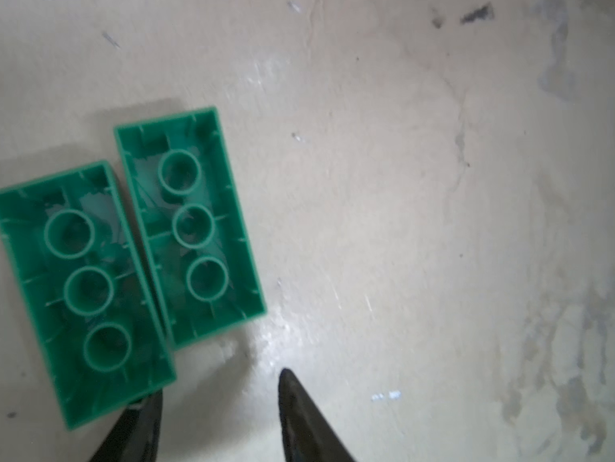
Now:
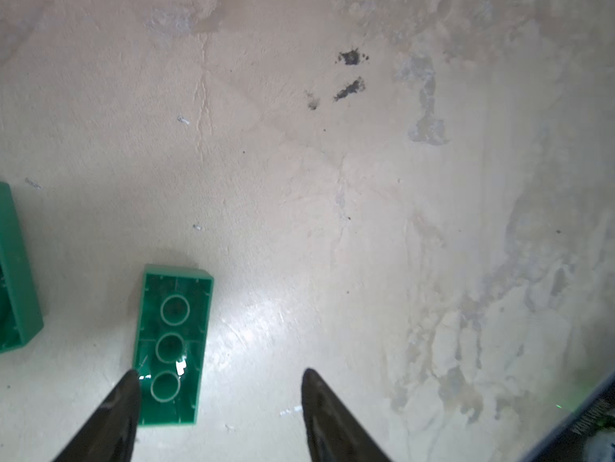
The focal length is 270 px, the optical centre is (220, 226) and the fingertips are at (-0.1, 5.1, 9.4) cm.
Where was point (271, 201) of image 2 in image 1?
[383, 125]
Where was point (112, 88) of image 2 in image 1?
out of view
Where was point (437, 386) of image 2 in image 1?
[556, 397]
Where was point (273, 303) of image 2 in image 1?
[376, 251]
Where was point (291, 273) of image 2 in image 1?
[399, 218]
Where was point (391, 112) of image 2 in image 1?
[521, 51]
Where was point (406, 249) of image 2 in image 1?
[528, 216]
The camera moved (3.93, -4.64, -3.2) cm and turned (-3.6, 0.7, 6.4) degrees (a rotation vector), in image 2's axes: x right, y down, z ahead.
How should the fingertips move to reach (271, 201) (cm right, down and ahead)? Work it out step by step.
In image 1: (383, 125)
Lens distortion: small
Without the rotation = (383, 125) rotated by (3.6, -0.7, -6.4) degrees = (370, 88)
Shift in y = 88 - 201 = -113 px
Pixels from centre = 88 - 226 = -138 px
Depth = (focal length * move down - pixels from centre * move ahead) / shift = (270 * (-4.64) - (-138) * (-3.2)) / (-113) = (-1252.8 - 441.6) / (-113) = -1694.4 / (-113) = 15.0 cm
Right of the camera = (x - centre x) * depth / focal length = (271 - 220) * 15.0 / 270 = 2.8 cm
Down from the camera = (y - centre y) * depth / focal length = (201 - 226) * 15.0 / 270 = -1.4 cm
From the fingertips = (right, down, depth) - fingertips = (2.8, -1.4, 15.0) - (-0.1, 5.1, 9.4) = (2.9, -6.5, 5.6) cm
If I closed now, would that point be between the fingertips? no
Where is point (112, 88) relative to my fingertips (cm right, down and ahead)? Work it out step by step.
In image 1: out of view, so can't triangulate
Depth: about 13.3 cm
Right of the camera: about -5.3 cm
Down from the camera: about -6.3 cm
From the fingertips = (right, down, depth) - fingertips = (-5.3, -6.3, 13.3) - (-0.1, 5.1, 9.4) = (-5.2, -11.4, 3.9) cm
If I closed now, would that point be between the fingertips? no
